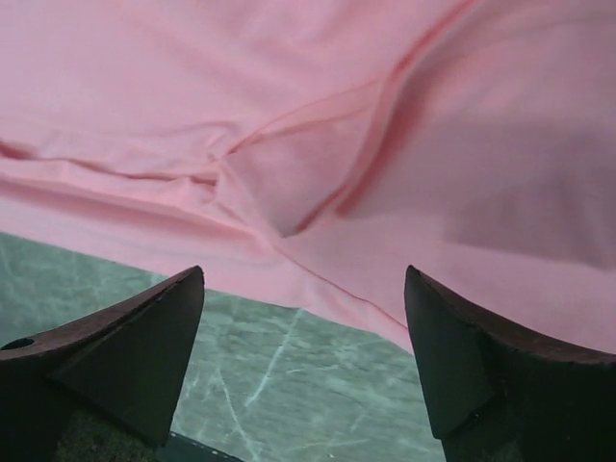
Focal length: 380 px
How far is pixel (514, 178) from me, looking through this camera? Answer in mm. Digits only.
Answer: 153
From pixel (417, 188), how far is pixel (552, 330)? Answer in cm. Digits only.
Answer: 10
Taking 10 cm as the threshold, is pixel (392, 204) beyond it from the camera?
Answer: yep
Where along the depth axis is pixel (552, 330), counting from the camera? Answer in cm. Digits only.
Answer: 18
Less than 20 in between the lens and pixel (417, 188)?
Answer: yep
